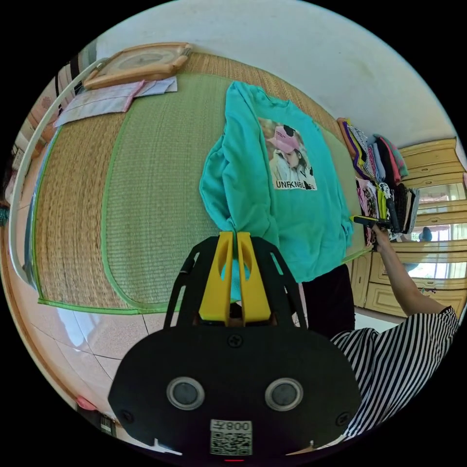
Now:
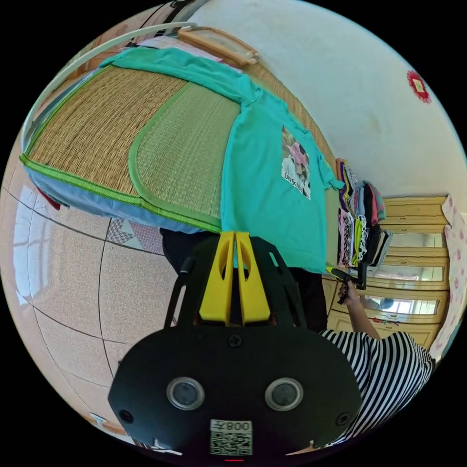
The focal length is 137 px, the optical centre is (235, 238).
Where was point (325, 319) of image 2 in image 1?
[351, 321]
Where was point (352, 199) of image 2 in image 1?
[368, 161]
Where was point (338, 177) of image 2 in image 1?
[346, 142]
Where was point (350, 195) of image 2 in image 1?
[364, 160]
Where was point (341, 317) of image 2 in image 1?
[381, 289]
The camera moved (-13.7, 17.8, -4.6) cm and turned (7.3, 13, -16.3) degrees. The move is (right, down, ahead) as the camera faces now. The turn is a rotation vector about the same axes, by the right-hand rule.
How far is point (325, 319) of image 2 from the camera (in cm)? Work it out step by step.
Same point in image 1: (351, 321)
Lens distortion: too large to triangulate
Depth by eye ≈ 51.5 cm
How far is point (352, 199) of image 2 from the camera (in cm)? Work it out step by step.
Same point in image 1: (368, 161)
Lens distortion: too large to triangulate
Depth by eye ≈ 97.4 cm
